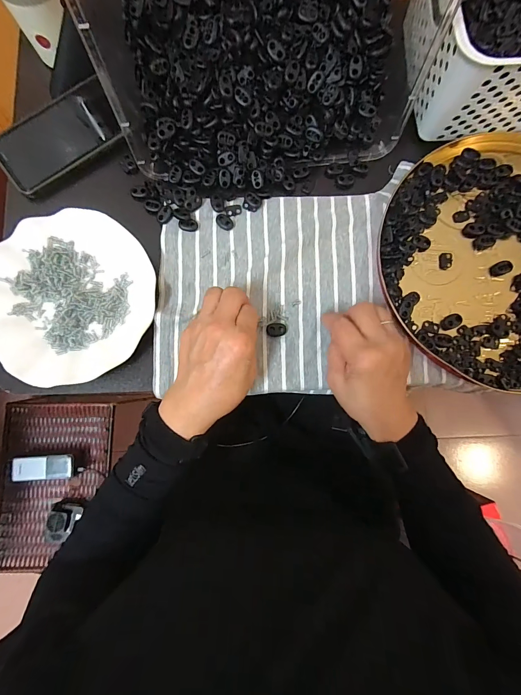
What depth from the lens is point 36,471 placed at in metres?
0.70

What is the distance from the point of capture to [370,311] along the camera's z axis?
31.4 centimetres

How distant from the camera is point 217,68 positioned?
1.090ft

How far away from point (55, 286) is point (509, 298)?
50.7 centimetres

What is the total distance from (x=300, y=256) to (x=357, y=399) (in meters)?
0.17

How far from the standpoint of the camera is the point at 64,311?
0.35 m

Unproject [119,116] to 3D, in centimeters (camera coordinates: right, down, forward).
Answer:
(-13.5, -22.2, 31.0)

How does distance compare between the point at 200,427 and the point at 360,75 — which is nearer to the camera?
the point at 200,427

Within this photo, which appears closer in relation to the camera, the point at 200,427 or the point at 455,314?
the point at 200,427

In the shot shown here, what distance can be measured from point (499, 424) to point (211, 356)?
1242 mm

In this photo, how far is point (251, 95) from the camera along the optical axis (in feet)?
1.11

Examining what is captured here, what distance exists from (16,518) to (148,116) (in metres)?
0.88

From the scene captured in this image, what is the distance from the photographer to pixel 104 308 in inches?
13.91

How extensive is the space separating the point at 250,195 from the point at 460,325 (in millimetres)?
278

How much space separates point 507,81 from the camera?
308mm

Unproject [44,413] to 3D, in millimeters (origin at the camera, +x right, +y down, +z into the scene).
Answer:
(-514, 156, 766)

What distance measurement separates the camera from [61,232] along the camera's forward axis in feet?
1.18

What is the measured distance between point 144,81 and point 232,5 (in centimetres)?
11.2

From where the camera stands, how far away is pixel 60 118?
0.49 meters

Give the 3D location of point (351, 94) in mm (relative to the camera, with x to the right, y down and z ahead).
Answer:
(100, -278, 357)

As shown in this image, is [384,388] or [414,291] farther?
[414,291]
